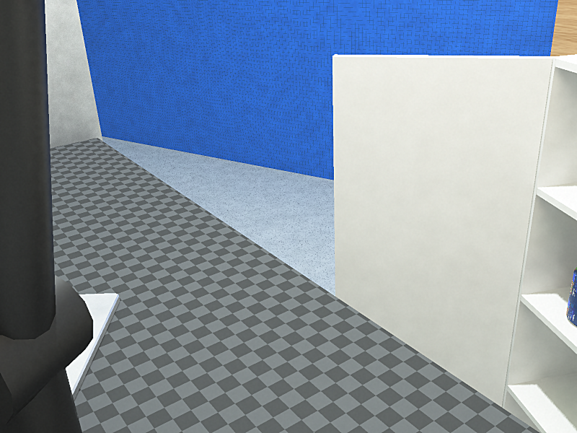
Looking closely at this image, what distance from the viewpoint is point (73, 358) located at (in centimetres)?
46.5

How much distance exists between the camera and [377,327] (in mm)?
755

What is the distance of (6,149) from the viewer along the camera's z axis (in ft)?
1.117

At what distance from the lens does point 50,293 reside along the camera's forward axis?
0.422m

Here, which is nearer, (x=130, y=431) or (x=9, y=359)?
(x=9, y=359)

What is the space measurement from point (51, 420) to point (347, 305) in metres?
0.438

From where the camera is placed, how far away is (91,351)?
72.0cm

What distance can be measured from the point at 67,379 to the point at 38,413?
3.7 centimetres

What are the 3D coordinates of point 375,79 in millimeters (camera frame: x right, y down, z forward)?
(151, -237, 1021)

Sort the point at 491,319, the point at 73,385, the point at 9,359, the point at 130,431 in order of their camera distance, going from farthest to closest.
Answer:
the point at 491,319 → the point at 73,385 → the point at 130,431 → the point at 9,359

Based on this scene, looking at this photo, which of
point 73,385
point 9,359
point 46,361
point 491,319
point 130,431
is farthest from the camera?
point 491,319

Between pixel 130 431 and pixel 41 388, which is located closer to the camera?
pixel 41 388

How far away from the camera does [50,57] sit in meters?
1.423

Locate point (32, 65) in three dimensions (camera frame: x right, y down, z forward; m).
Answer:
(-0.144, -0.085, 0.330)

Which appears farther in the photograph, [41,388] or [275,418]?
[275,418]

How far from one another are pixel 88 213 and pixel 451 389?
29.70 inches

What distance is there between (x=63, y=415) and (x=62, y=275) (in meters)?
0.483

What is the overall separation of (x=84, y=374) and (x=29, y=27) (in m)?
0.478

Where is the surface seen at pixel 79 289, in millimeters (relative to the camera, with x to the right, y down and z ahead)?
(-309, 107, 873)

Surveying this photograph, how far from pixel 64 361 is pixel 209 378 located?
10.15 inches

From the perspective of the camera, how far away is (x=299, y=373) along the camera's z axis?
2.242ft

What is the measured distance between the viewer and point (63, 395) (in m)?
0.463

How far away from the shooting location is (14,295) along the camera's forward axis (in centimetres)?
39.2
